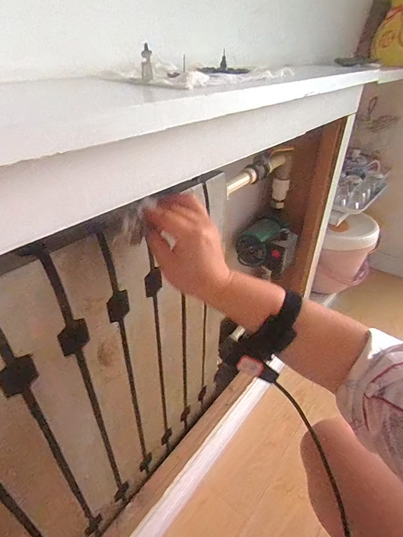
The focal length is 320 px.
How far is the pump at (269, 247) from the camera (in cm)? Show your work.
Endpoints: (237, 235), (292, 259)
Physical size ~ 15.5 cm
Apparent size = sqrt((292 - 237)**2 + (259 - 235)**2) = 60 px
Distance = focal length * physical size / apparent size = 320 * 15.5 / 60 = 82.7 cm
